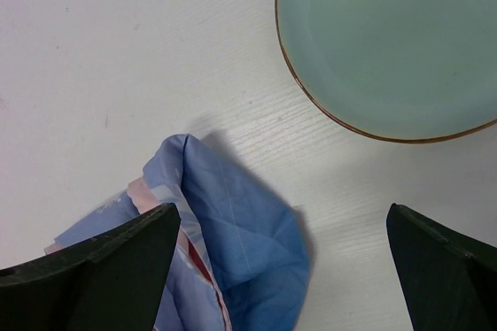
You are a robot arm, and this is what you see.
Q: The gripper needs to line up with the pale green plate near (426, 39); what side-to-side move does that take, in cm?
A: Close to 10.3 centimetres right.
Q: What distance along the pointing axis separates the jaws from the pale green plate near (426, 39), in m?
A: That'd be 0.145 metres.
